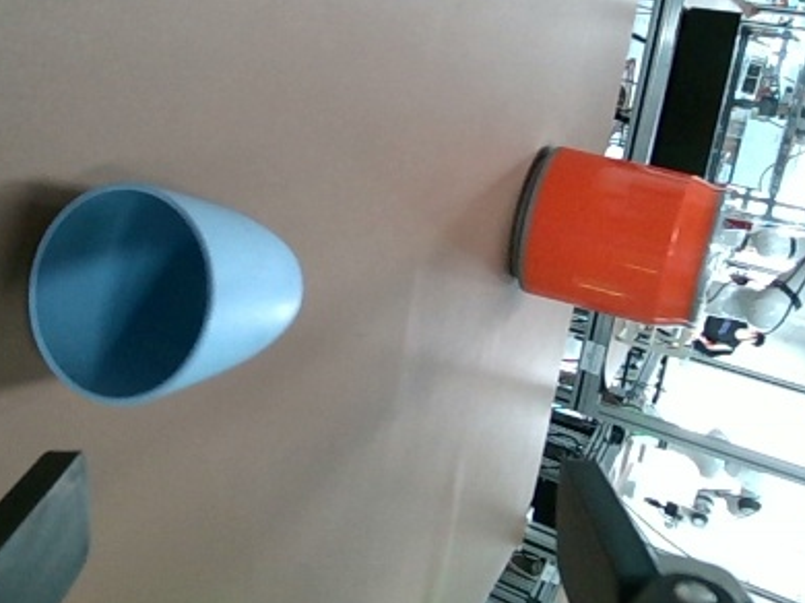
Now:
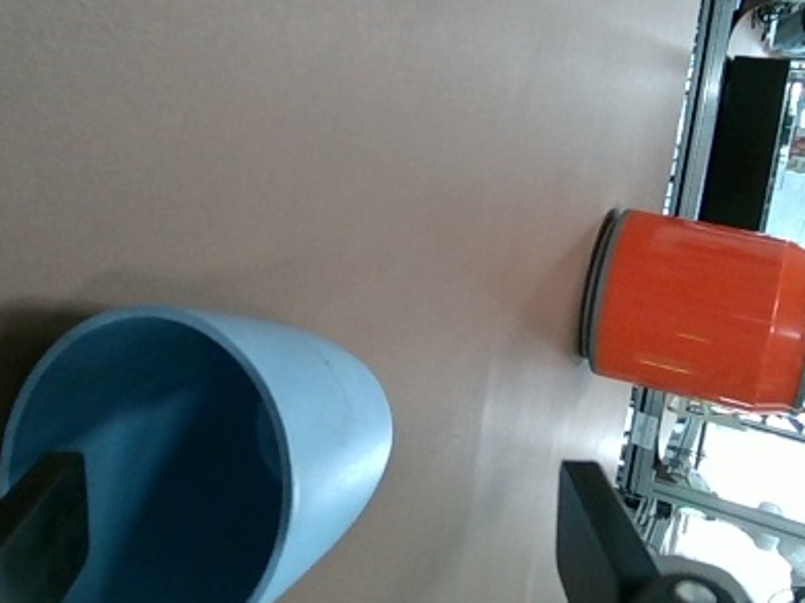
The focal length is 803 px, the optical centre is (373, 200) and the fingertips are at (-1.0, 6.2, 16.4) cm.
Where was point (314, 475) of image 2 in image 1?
[230, 300]
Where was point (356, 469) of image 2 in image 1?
[264, 307]
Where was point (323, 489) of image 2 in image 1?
[236, 310]
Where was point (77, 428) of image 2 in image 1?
[79, 270]
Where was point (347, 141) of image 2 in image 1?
[284, 77]
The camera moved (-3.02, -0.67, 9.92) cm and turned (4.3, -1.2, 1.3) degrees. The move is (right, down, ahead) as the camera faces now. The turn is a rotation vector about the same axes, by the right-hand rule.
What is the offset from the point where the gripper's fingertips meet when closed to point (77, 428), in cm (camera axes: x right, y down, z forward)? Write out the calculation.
Match in image 1: (79, 270)
Lens distortion: small
With the camera's turn undone = (79, 270) rotated by (-4.3, 1.2, -1.3) degrees = (98, 337)
Shift in y = 337 - 428 = -91 px
Pixels from centre = 337 - 200 = 137 px
Depth = (focal length × move down - pixels from centre × move ahead) / shift = (803 × (-0.67) - 137 × 9.92) / (-91) = (-538.01 - 1359.04) / (-91) = -1897.05 / (-91) = 20.8 cm
Right of the camera = (x - centre x) × depth / focal length = (77 - 373) × 20.8 / 803 = -7.7 cm
Down from the camera = (y - centre y) × depth / focal length = (428 - 200) × 20.8 / 803 = 5.9 cm
From the fingertips = (right, down, depth) - fingertips = (-7.7, 5.9, 20.8) - (-1.0, 6.2, 16.4) = (-6.7, -0.3, 4.4) cm
Between the fingers? no
